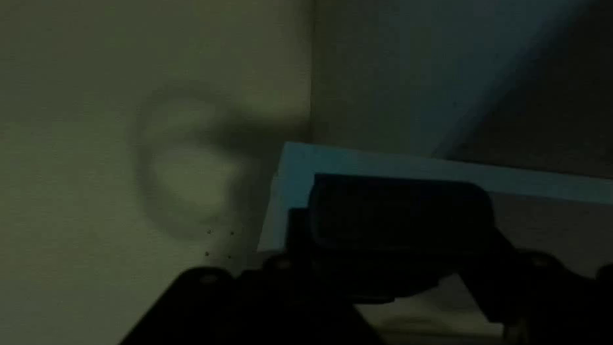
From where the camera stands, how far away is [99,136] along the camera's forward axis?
0.56m

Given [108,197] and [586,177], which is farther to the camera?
[108,197]

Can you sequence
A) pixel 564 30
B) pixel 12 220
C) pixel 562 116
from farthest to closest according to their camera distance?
pixel 12 220, pixel 562 116, pixel 564 30

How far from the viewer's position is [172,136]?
577mm

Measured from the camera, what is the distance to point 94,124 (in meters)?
0.56

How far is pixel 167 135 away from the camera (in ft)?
1.89

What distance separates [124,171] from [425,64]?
429 millimetres

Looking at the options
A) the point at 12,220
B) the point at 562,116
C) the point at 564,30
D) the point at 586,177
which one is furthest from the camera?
the point at 12,220

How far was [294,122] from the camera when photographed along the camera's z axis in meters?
0.61

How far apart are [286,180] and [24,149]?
0.46 metres

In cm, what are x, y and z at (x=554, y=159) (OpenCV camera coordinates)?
(10.4, -0.6, 20.5)

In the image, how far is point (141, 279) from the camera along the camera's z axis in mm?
543

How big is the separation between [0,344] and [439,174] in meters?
0.50

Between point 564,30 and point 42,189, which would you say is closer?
point 564,30

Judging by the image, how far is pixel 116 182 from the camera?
1.836ft

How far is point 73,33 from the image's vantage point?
21.93 inches

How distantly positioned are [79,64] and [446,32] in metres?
0.48

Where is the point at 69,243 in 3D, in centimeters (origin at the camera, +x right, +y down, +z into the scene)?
(-26.5, 7.9, 53.6)

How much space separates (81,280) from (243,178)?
0.703 feet

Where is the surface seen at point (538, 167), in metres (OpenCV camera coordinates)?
(0.102, -0.002, 0.214)

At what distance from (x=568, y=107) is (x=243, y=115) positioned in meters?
0.46

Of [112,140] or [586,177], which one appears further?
[112,140]

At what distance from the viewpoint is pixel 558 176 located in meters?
0.22
